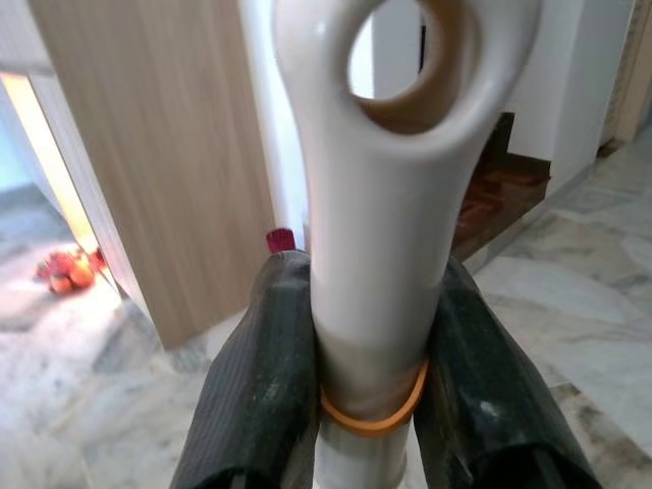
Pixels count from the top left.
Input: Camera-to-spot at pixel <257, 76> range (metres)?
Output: It's 1.081 m away.
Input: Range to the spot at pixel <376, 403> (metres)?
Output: 0.067 m.
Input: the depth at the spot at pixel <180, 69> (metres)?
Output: It's about 0.966 m away.
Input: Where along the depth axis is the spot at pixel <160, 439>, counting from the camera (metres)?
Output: Around 0.984 m.
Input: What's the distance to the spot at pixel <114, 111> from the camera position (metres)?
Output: It's roughly 0.917 m from the lens.
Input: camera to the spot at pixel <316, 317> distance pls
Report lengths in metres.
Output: Roughly 0.067 m from the viewpoint.
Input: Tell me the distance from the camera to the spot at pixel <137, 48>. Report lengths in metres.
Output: Approximately 0.899 m.
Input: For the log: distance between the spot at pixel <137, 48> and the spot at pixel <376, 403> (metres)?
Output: They're about 1.037 m apart.
